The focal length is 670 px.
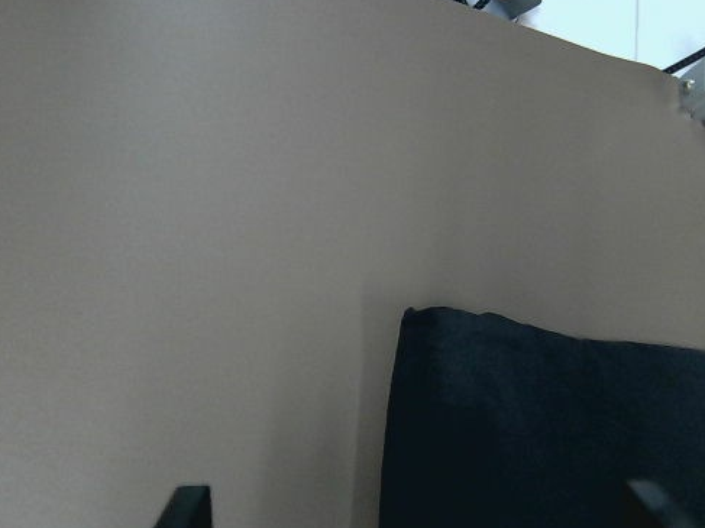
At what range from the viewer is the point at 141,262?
29.8cm

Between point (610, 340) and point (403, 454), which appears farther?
point (610, 340)

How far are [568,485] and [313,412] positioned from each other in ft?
0.399

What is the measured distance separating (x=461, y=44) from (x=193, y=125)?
16.4 centimetres

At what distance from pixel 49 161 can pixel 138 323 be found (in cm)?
8.6

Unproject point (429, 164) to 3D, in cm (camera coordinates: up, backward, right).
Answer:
(5.3, -35.7, 4.1)

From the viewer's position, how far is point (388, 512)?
0.283 m

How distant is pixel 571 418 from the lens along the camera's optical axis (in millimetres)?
321

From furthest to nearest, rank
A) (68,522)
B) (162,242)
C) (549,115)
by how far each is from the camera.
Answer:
1. (549,115)
2. (162,242)
3. (68,522)

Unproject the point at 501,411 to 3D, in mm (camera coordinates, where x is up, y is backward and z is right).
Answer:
(-68, -311, 69)

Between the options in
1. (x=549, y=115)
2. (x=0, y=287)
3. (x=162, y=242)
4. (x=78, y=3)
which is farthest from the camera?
(x=549, y=115)

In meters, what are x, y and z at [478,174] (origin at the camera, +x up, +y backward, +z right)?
(0.049, -0.363, 0.068)

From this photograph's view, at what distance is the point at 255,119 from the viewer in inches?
13.31

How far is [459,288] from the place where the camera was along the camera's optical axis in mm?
337

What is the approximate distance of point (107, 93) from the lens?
1.055 ft

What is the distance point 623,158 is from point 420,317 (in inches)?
6.74

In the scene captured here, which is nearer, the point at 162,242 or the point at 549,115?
the point at 162,242

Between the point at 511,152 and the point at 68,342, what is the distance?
0.803 feet

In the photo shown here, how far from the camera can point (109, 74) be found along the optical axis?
1.066ft

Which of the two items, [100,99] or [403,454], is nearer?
[403,454]

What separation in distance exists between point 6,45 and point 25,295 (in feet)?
0.406

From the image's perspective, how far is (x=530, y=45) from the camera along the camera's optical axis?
1.311ft

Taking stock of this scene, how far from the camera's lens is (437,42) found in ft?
1.258
